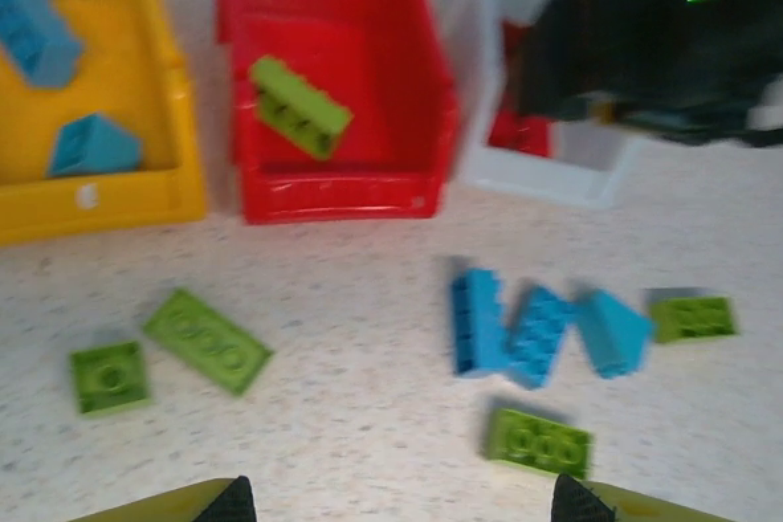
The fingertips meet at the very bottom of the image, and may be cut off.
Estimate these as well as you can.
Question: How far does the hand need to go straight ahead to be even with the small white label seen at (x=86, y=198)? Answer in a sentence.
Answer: Along where the gripper points, the separation between its tips and the small white label seen at (x=86, y=198) is 7.1 in.

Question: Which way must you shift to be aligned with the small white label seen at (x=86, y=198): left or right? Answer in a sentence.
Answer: The side of the gripper that the small white label seen at (x=86, y=198) is on is the left.

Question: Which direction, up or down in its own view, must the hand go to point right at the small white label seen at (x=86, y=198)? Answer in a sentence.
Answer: In the camera picture, the jaws need to travel toward the small white label seen at (x=86, y=198) by going up.

